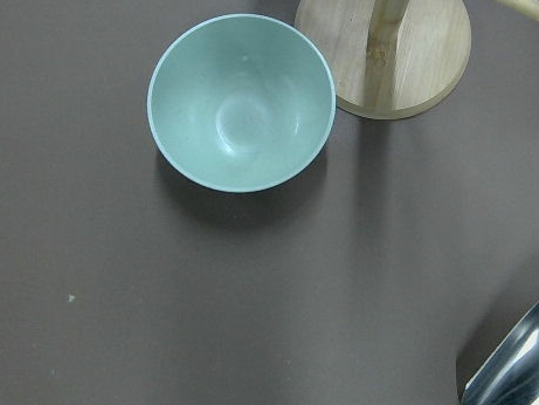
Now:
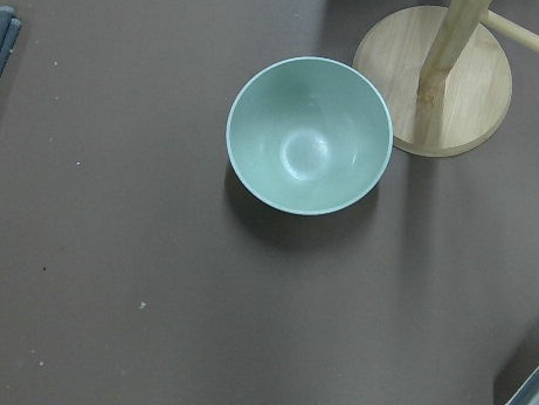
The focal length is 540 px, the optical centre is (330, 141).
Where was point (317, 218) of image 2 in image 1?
[256, 195]
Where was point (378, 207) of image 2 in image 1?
[327, 179]
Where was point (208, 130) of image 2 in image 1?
[136, 102]
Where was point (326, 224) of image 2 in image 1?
[270, 200]
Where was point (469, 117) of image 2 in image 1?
[424, 74]
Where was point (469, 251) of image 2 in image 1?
[427, 220]
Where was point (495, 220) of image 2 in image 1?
[455, 185]
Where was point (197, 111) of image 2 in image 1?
[122, 82]
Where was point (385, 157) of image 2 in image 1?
[328, 122]
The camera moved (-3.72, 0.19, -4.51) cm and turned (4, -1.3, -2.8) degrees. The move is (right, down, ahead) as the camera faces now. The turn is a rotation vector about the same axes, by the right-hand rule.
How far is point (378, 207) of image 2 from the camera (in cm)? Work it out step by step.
In image 1: (327, 179)
Lens distortion: small
Without the rotation = (327, 179) rotated by (-4, 1.3, 2.8) degrees = (336, 217)
Shift in x = 336 − 378 = -42 px
Pixels from centre = 336 − 330 = 6 px
Depth = (focal length × move right − pixels from centre × move ahead) / shift = (540 × (-3.72) − 6 × (-4.51)) / (-42) = (-2008.8 − (-27.06)) / (-42) = -1981.74 / (-42) = 47.2 cm
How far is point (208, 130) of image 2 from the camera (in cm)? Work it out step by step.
In image 1: (136, 102)
Lens distortion: small
Without the rotation = (136, 102) rotated by (-4, 1.3, 2.8) degrees = (152, 131)
Shift in x = 152 − 208 = -56 px
Pixels from centre = 152 − 330 = -178 px
Depth = (focal length × move right − pixels from centre × move ahead) / shift = (540 × (-3.72) − (-178) × (-4.51)) / (-56) = (-2008.8 − 802.78) / (-56) = -2811.58 / (-56) = 50.2 cm
